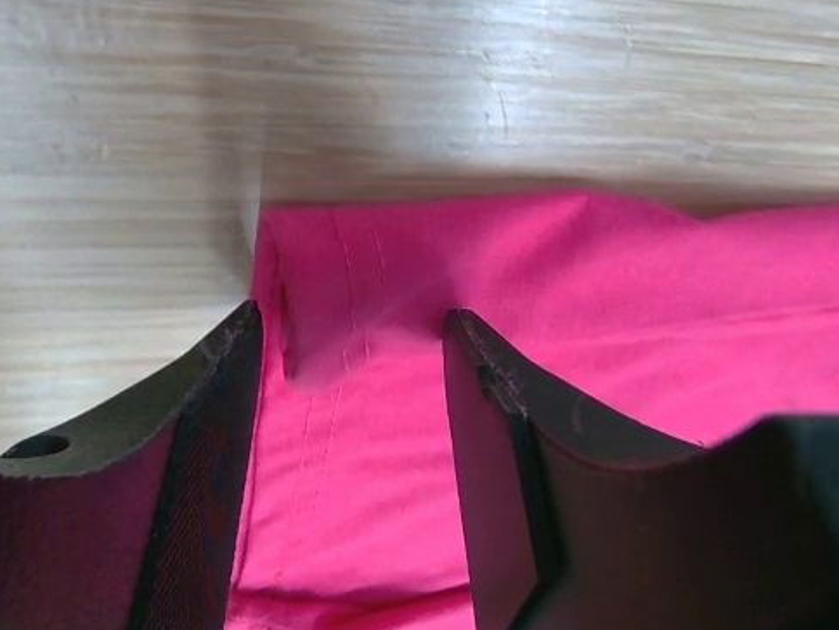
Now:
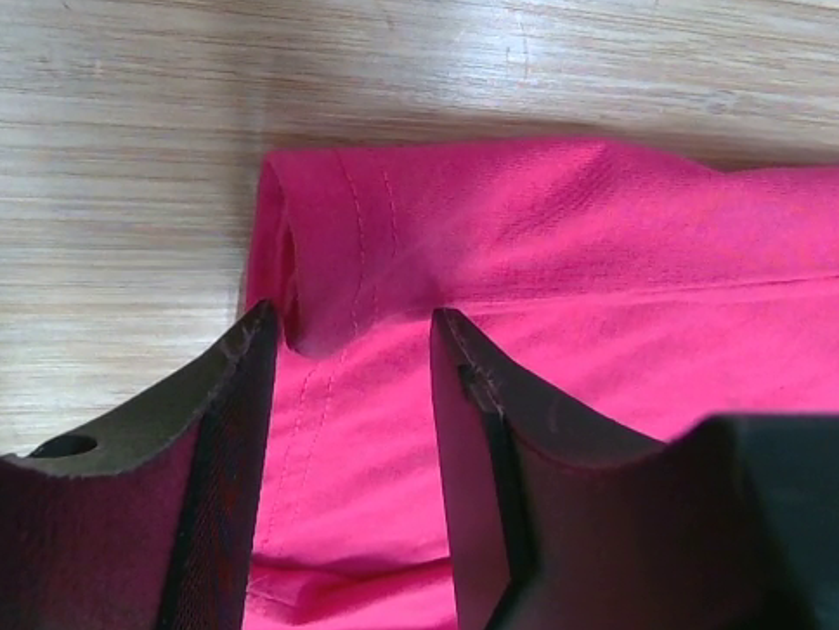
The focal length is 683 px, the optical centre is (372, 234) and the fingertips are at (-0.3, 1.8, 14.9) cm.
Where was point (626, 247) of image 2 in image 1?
[614, 290]
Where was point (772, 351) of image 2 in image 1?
[767, 380]
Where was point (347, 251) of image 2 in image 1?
[340, 301]
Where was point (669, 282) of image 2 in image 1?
[658, 321]
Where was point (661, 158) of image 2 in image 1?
[642, 208]
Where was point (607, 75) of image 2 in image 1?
[584, 133]
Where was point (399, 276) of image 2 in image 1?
[391, 323]
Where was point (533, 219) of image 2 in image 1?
[520, 268]
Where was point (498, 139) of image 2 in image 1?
[483, 196]
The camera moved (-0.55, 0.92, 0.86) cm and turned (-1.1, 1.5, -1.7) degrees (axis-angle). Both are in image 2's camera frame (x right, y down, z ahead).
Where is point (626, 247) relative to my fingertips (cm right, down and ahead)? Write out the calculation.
Match in image 1: (614, 290)
Lens distortion: small
With the camera's turn undone = (614, 290) rotated by (1.1, -1.5, 1.7) degrees = (592, 283)
Parallax in y = 283 - 247 = 36 px
Pixels from centre = 283 - 234 = 49 px
Depth = (focal length * move down - pixels from centre * move ahead) / parallax = (683 * 0.92 - 49 * 0.86) / 36 = (628.36 - 42.14) / 36 = 586.22 / 36 = 16.3 cm
Right of the camera = (x - centre x) * depth / focal length = (626 - 372) * 16.3 / 683 = 6.1 cm
Down from the camera = (y - centre y) * depth / focal length = (247 - 234) * 16.3 / 683 = 0.3 cm
From the fingertips = (right, down, depth) - fingertips = (6.1, 0.3, 16.3) - (-0.3, 1.8, 14.9) = (6.4, -1.5, 1.4) cm
Between the fingers? no
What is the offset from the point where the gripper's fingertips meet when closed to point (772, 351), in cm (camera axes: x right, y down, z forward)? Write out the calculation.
Match in image 1: (767, 380)
Lens distortion: small
With the camera's turn undone = (767, 380) rotated by (1.1, -1.5, 1.7) degrees = (738, 375)
Parallax in x = 738 - 772 = -34 px
Pixels from centre = 738 - 372 = 366 px
Depth = (focal length * move right - pixels from centre * move ahead) / parallax = (683 * (-0.55) - 366 * 0.86) / (-34) = (-375.65 - 314.76) / (-34) = -690.41 / (-34) = 20.3 cm
Right of the camera = (x - centre x) * depth / focal length = (772 - 372) * 20.3 / 683 = 11.9 cm
Down from the camera = (y - centre y) * depth / focal length = (351 - 234) * 20.3 / 683 = 3.5 cm
From the fingertips = (right, down, depth) - fingertips = (11.9, 3.5, 20.3) - (-0.3, 1.8, 14.9) = (12.2, 1.7, 5.4) cm
Between the fingers? no
